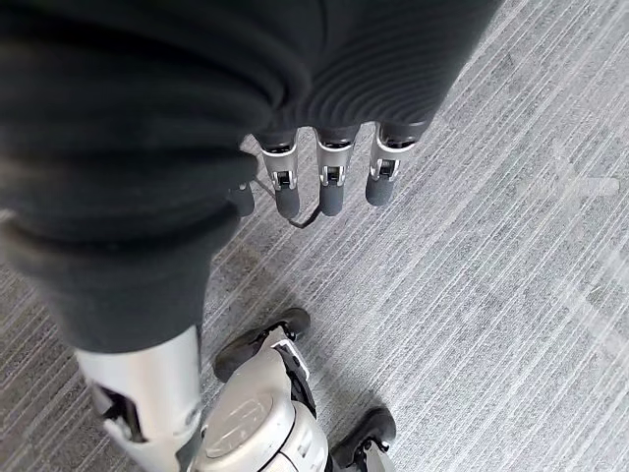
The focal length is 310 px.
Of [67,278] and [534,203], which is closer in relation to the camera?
[67,278]

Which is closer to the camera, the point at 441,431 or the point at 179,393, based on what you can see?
the point at 179,393

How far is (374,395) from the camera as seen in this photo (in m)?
0.587

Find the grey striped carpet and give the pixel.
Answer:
[490, 246]

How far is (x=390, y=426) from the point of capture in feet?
1.782

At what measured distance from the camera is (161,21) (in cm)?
3.5

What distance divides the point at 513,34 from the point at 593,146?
0.895 ft

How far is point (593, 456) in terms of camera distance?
62.3 centimetres

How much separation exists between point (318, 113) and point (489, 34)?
2.458 feet

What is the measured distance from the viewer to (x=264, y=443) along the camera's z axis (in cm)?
21.9

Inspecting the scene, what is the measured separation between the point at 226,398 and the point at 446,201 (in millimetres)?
525

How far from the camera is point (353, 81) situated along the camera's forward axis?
63mm

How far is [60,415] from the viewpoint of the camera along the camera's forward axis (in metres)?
0.531

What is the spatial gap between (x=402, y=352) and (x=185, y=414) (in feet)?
1.907

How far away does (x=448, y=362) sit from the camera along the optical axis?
598 mm

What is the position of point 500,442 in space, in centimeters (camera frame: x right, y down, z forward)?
(39.4, 37.3, 60.7)

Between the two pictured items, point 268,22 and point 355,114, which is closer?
point 268,22

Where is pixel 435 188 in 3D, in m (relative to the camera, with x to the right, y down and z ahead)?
(0.262, -0.121, 0.595)
